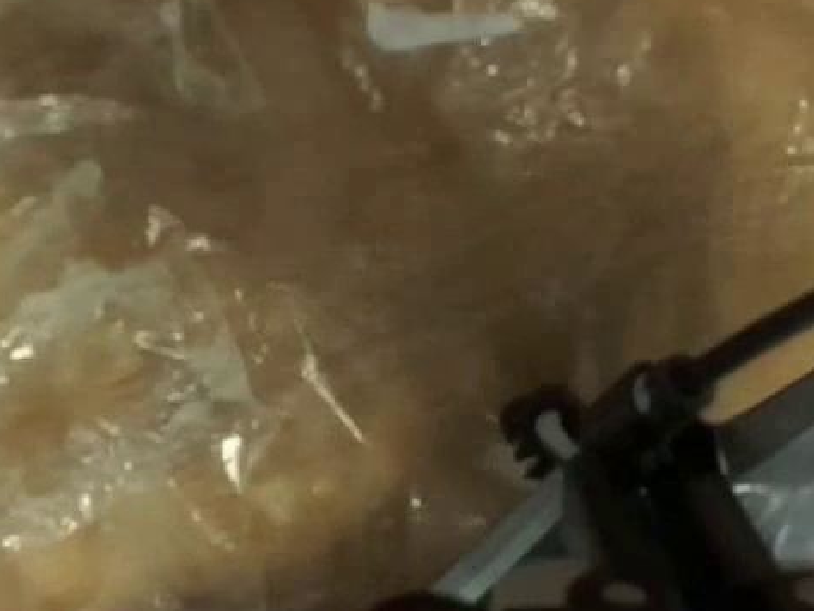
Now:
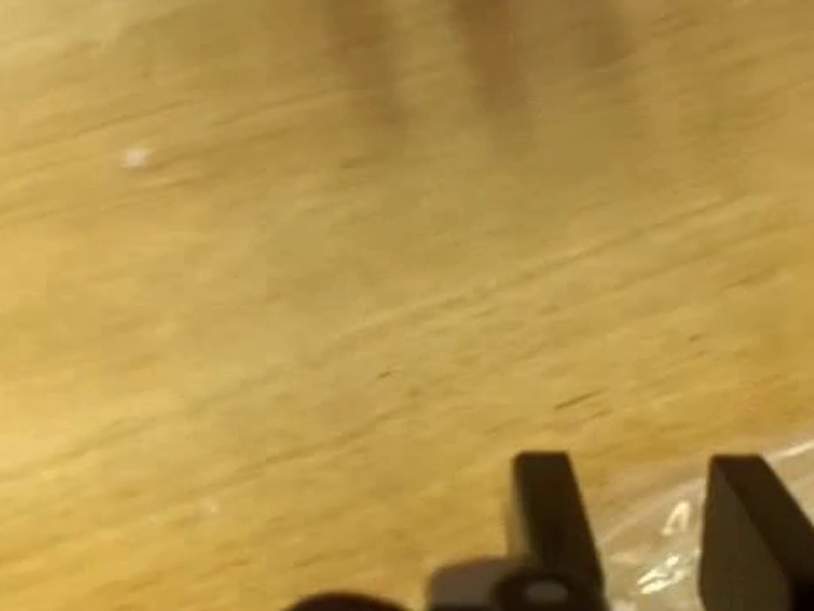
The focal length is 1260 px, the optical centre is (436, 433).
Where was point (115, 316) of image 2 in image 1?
out of view
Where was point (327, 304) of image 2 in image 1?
out of view
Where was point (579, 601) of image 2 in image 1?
on the gripper
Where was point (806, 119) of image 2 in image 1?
out of view
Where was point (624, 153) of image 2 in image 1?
out of view
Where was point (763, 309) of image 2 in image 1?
out of view
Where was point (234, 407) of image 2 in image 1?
out of view
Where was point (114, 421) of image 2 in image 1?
out of view
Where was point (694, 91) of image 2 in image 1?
out of view
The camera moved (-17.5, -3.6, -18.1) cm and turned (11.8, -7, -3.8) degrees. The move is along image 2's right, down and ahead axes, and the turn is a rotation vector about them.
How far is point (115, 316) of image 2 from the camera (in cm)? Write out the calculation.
In image 1: out of view, so can't triangulate
Depth by eye ~ 28.6 cm
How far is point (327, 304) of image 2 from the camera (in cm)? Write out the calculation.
In image 1: out of view, so can't triangulate
Depth by eye ~ 29.1 cm
